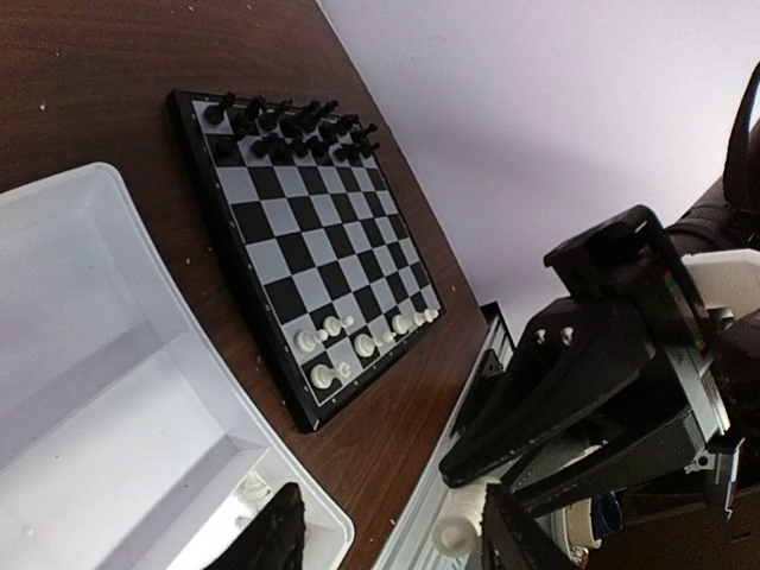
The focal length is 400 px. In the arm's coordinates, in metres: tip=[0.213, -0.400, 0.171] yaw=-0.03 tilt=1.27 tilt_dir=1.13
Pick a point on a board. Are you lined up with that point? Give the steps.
Board: pixel (312, 236)
Where the gripper would land if lowered vertically: (160, 501)
Offset right in the image: about 0.061 m
Offset up in the image: about 0.229 m
Image right, in the arm's axes = (cos(yaw), sin(yaw)) = (cos(-0.03), sin(-0.03)) = (1.000, -0.030)
Image up, in the arm's axes = (-sin(yaw), cos(yaw)) = (0.030, 1.000)
Move = offset right * image right + offset up * image up = 0.061 * (1.000, -0.030) + 0.229 * (0.030, 1.000) = (0.068, 0.227) m
Goal = tip + move = (0.213, -0.400) + (0.068, 0.227) = (0.281, -0.173) m
Length of the move = sqrt(0.068^2 + 0.227^2) = 0.237 m
Lined up (within 0.02 m)? 0.237 >= 0.02, so no
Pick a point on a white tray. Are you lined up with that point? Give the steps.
White tray: pixel (138, 451)
Where the gripper would land if lowered vertically: (160, 501)
Offset right in the image: about -0.019 m
Offset up in the image: about 0.022 m
Image right, in the arm's axes = (cos(yaw), sin(yaw)) = (cos(-0.03), sin(-0.03)) = (1.000, -0.030)
Image up, in the arm's axes = (-sin(yaw), cos(yaw)) = (0.030, 1.000)
Move = offset right * image right + offset up * image up = -0.019 * (1.000, -0.030) + 0.022 * (0.030, 1.000) = (-0.018, 0.023) m
Goal = tip + move = (0.213, -0.400) + (-0.018, 0.023) = (0.195, -0.377) m
Length of the move = sqrt((-0.018)^2 + 0.023^2) = 0.029 m
Lined up (within 0.02 m)? 0.029 >= 0.02, so no
